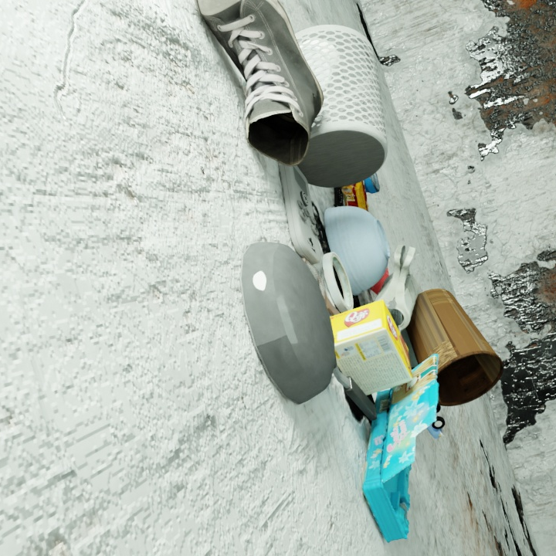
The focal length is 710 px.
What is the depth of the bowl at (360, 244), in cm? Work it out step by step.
Edges: (328, 208), (368, 289)
True size ≈ 14.8 cm
Apparent size = √((368 - 328)² + (289 - 208)²) = 90 px
Distance = focal length × true size / apparent size = 710 × 14.8 / 90 = 116.8 cm
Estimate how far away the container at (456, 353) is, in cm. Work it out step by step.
Edges: (423, 291), (477, 398)
True size ≈ 20.4 cm
Apparent size = √((477 - 423)² + (398 - 291)²) = 120 px
Distance = focal length × true size / apparent size = 710 × 20.4 / 120 = 120.7 cm
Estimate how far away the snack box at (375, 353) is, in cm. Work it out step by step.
Edges: (357, 307), (384, 390)
True size ≈ 11.6 cm
Apparent size = √((384 - 357)² + (390 - 307)²) = 87 px
Distance = focal length × true size / apparent size = 710 × 11.6 / 87 = 94.7 cm
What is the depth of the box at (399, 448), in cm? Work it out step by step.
Edges: (419, 364), (390, 541)
True size ≈ 24.1 cm
Apparent size = √((419 - 390)² + (541 - 364)²) = 179 px
Distance = focal length × true size / apparent size = 710 × 24.1 / 179 = 95.6 cm
